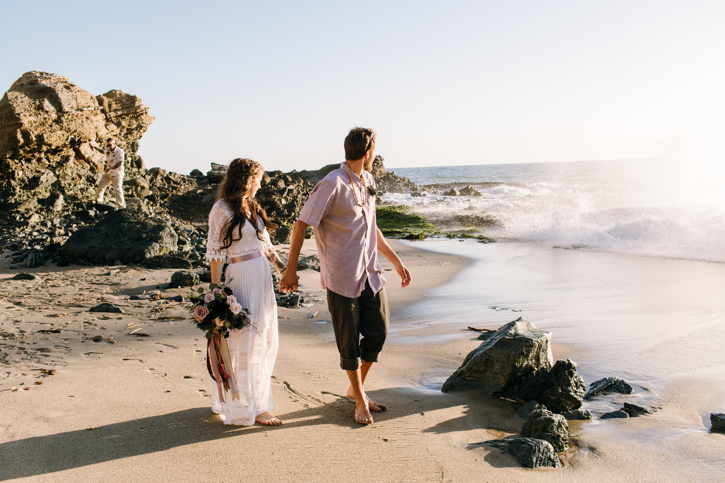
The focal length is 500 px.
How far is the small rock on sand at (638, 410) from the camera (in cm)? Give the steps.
Endpoints: (623, 404), (659, 410)
Actual size ≈ 27.1 cm
Apparent size = sqrt((659 - 623)^2 + (410 - 404)^2) = 36 px
Distance = focal length * actual size / apparent size = 500 * 27.1 / 36 = 376.4 cm
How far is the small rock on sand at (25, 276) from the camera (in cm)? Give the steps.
Endpoints: (11, 278), (36, 278)
Actual size ≈ 37.0 cm
Apparent size = 36 - 11 = 25 px
Distance = focal length * actual size / apparent size = 500 * 37.0 / 25 = 740.0 cm
